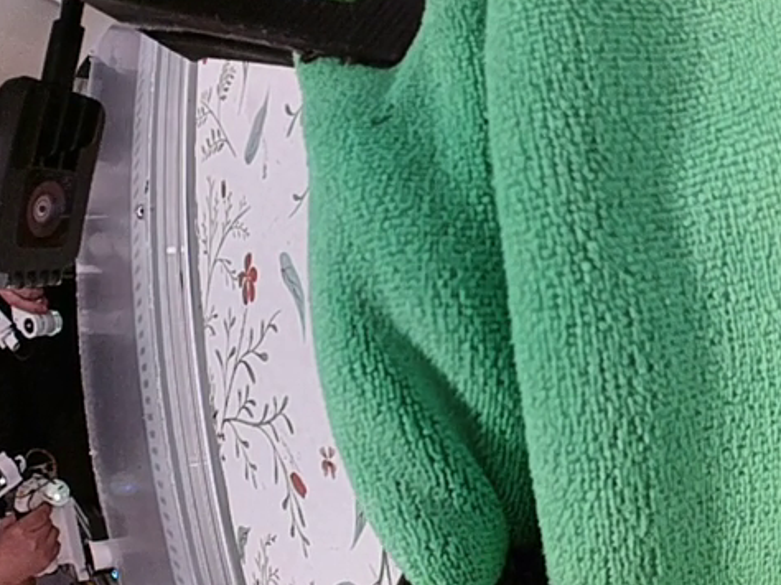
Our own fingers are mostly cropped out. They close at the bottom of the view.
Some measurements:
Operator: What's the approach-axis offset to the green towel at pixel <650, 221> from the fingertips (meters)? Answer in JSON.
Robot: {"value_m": 0.007}
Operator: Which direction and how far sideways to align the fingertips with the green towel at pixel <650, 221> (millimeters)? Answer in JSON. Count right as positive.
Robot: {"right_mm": 24}
